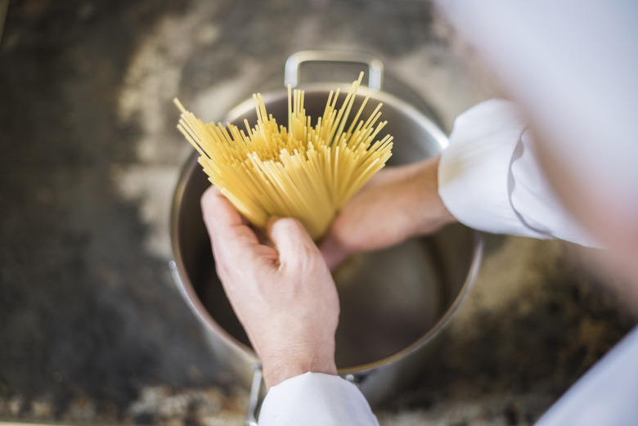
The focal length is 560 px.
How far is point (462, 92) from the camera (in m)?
0.607
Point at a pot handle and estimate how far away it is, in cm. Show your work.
Location: (334, 58)
Edges: (285, 63), (383, 67)
Apparent size = √((383 − 285)² + (67 − 63)²) = 98 px
Actual size ≈ 9.8 cm
Depth = focal length × actual size / apparent size = 560 × 9.8 / 98 = 56.0 cm
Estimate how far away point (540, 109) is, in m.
0.203
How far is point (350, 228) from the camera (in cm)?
43.6
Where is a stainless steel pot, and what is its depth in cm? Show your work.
Location: (365, 282)
Edges: (227, 120), (433, 346)
Apparent size = √((433 − 227)² + (346 − 120)²) = 306 px
Actual size ≈ 25.9 cm
Depth = focal length × actual size / apparent size = 560 × 25.9 / 306 = 47.4 cm
